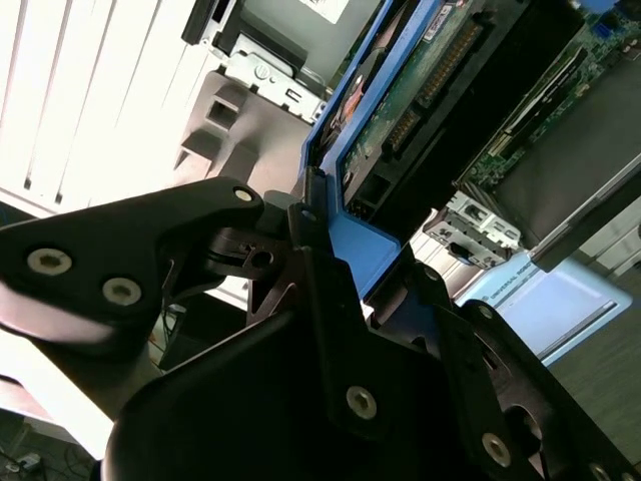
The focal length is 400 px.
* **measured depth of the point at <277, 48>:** 27.2 centimeters
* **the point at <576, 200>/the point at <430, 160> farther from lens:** the point at <576, 200>
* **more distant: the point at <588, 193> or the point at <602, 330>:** the point at <602, 330>
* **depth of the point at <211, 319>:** 140.0 centimeters
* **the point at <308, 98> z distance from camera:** 28.1 centimeters
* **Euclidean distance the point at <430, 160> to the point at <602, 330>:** 215.1 centimeters
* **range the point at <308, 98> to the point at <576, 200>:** 24.7 centimeters
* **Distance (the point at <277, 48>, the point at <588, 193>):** 28.0 centimeters
